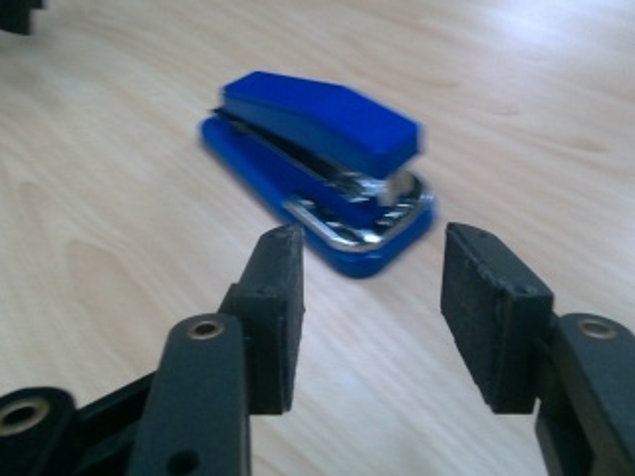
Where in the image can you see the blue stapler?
[318, 165]

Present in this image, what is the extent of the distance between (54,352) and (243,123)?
13.0 cm

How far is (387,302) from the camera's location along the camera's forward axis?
0.17 m

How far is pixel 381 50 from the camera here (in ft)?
0.96

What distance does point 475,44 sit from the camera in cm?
29.0

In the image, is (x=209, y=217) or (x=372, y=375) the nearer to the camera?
(x=372, y=375)

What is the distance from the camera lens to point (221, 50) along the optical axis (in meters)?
0.31

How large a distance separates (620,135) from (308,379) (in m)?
0.20

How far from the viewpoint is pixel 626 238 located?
178 millimetres

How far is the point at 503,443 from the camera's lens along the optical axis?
0.438 feet

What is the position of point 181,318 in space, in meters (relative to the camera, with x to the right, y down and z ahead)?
(-0.054, 0.032, 0.175)

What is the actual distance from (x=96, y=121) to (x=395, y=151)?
0.20 metres

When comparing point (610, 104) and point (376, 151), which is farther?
point (610, 104)

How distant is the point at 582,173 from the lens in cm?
20.4

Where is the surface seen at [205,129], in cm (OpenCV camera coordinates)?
(-6.0, -5.8, 23.6)

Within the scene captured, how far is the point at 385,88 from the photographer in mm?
264

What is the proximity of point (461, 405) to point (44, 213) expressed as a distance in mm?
212

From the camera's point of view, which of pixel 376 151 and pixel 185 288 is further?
pixel 185 288
